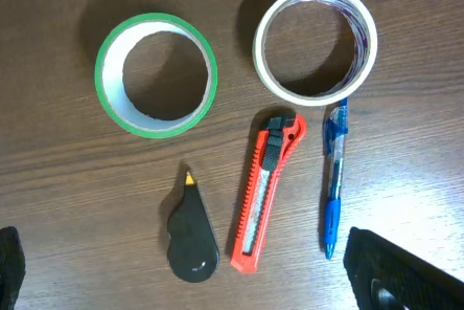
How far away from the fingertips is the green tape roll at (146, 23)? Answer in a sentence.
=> The distance from the fingertips to the green tape roll at (146, 23) is 18.3cm.
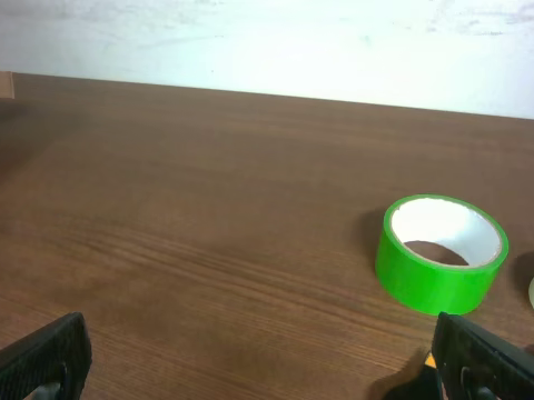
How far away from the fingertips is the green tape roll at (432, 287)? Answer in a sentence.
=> The distance from the fingertips to the green tape roll at (432, 287) is 20.5cm.
